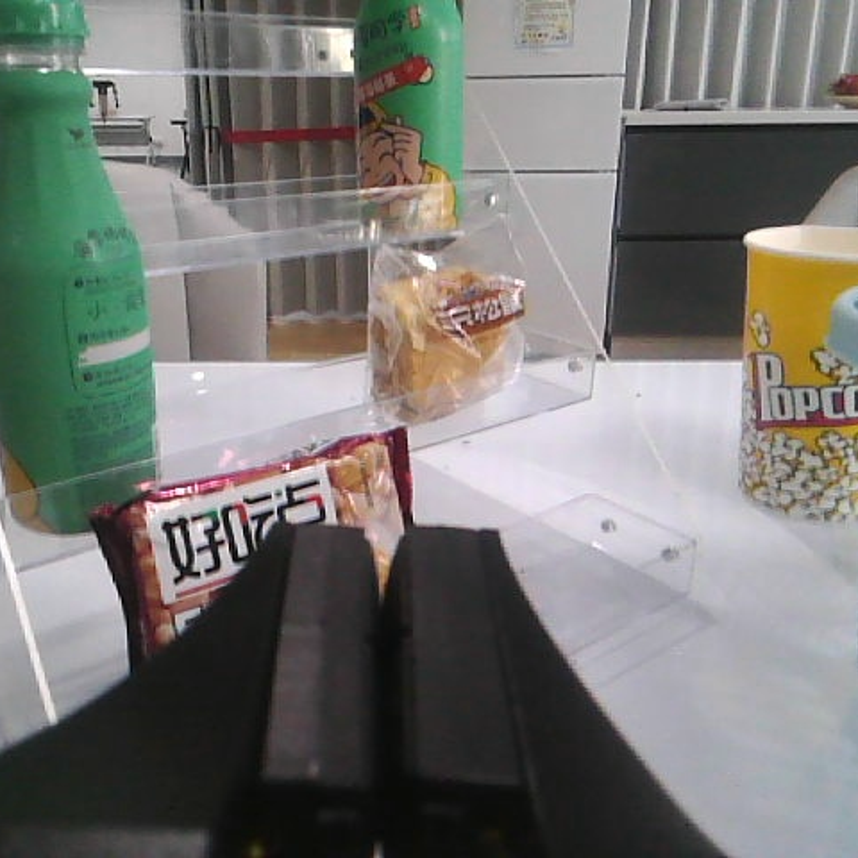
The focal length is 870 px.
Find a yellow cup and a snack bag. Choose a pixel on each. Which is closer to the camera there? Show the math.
Yellow cup: at (803, 463), depth ≈ 57.5 cm
Snack bag: at (445, 338), depth ≈ 46.4 cm
Compare the depths: 46.4 < 57.5
Closer: snack bag
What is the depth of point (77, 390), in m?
0.350
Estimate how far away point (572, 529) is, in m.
0.580
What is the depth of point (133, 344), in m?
0.362
